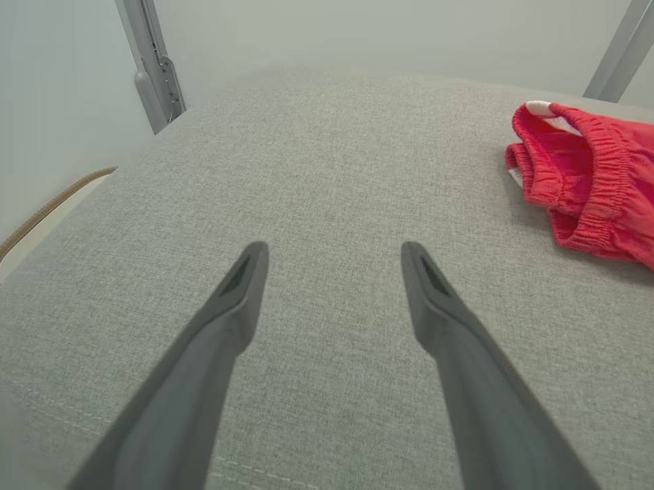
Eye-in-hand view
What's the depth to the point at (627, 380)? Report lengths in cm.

It's about 16.9 centimetres away.

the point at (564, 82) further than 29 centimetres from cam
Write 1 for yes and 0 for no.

1

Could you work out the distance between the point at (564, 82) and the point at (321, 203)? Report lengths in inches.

Straight line: 27.7 inches.

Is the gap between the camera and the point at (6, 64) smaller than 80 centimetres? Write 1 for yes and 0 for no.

1

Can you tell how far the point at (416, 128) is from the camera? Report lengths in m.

It's roughly 0.313 metres from the lens.

